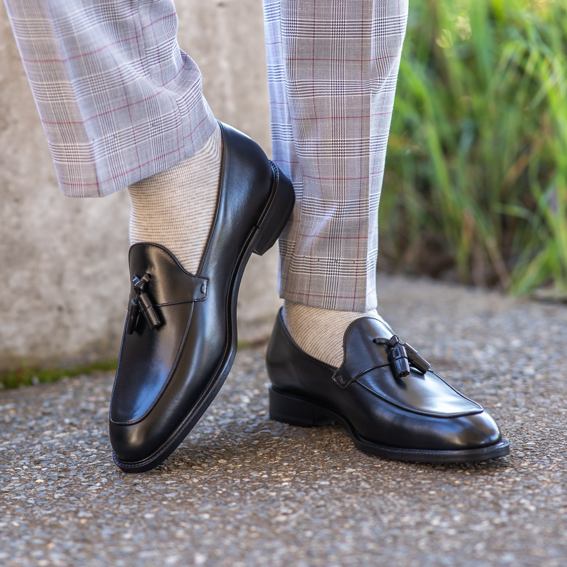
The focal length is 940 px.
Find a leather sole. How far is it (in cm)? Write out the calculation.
Location: (259, 247)
Endpoints: (148, 470), (289, 182)
Apparent span = sqrt((289 - 148)^2 + (470 - 182)^2) = 321 px
Real span ≈ 25.5 cm
Distance = focal length * real span / apparent span = 940 * 25.5 / 321 = 74.7 cm
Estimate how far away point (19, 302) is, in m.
0.974
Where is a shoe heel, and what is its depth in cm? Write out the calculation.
Location: (275, 212)
Endpoints: (262, 254), (285, 177)
Apparent span = sqrt((285 - 262)^2 + (254 - 177)^2) = 80 px
Real span ≈ 6.6 cm
Distance = focal length * real span / apparent span = 940 * 6.6 / 80 = 77.5 cm
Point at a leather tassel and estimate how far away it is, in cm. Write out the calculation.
Location: (141, 305)
Endpoints: (133, 331), (141, 277)
Apparent span = sqrt((141 - 133)^2 + (331 - 277)^2) = 55 px
Real span ≈ 4.1 cm
Distance = focal length * real span / apparent span = 940 * 4.1 / 55 = 70.1 cm
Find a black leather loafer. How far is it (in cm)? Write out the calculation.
Location: (191, 311)
Endpoints: (123, 470), (259, 149)
Apparent span = sqrt((259 - 123)^2 + (470 - 149)^2) = 349 px
Real span ≈ 26.2 cm
Distance = focal length * real span / apparent span = 940 * 26.2 / 349 = 70.6 cm
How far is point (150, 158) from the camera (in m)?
0.690
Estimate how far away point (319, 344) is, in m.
0.759
